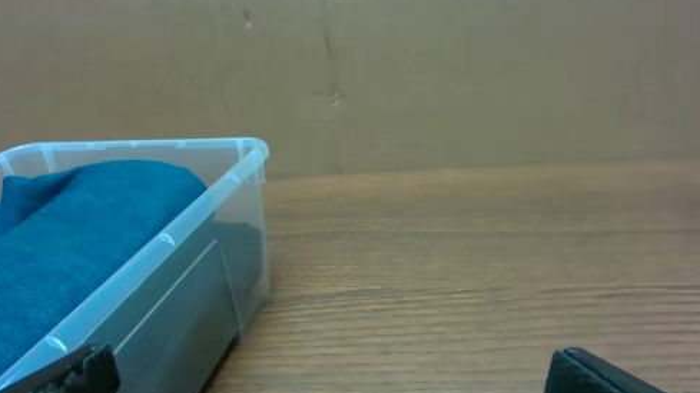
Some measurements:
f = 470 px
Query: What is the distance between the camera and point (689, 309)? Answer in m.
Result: 0.356 meters.
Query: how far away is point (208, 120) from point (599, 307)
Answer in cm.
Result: 52.7 centimeters.
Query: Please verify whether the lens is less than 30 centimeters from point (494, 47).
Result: Nope.
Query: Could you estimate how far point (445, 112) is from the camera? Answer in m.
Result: 0.621 meters.
